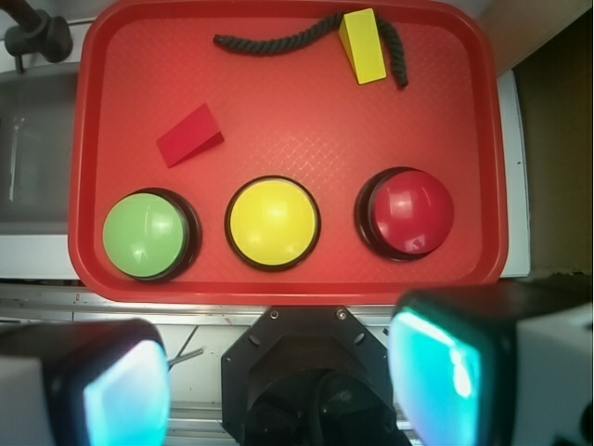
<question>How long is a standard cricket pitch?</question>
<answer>A standard cricket pitch is about 20 metres long.</answer>
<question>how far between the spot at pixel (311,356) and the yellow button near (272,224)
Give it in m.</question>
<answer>0.106 metres.</answer>
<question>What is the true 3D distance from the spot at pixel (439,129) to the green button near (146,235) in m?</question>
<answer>0.294 metres.</answer>
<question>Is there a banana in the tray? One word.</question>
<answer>No</answer>
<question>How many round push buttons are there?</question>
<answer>Three buttons</answer>
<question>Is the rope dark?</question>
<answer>Yes, it's dark grey.</answer>
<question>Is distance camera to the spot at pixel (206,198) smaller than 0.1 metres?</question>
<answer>No.</answer>
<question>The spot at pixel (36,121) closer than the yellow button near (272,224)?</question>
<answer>No.</answer>
